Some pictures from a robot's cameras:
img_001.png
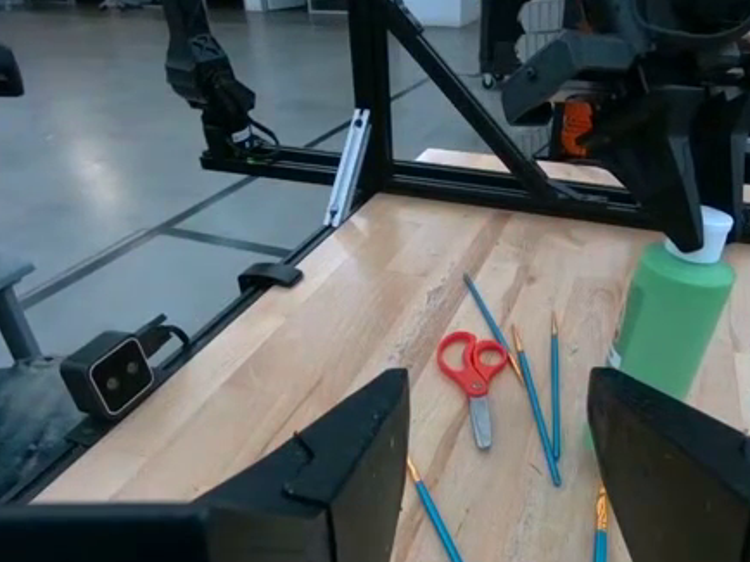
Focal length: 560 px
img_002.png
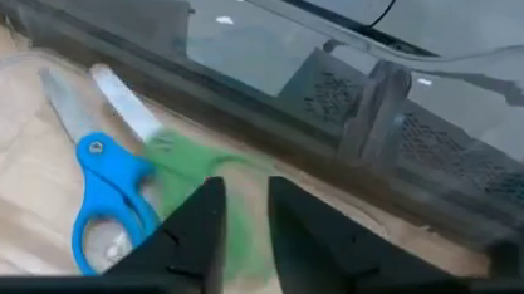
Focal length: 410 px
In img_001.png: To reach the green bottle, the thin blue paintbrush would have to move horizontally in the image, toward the right.
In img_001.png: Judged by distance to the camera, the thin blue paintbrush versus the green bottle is farther.
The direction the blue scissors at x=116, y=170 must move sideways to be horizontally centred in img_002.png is right.
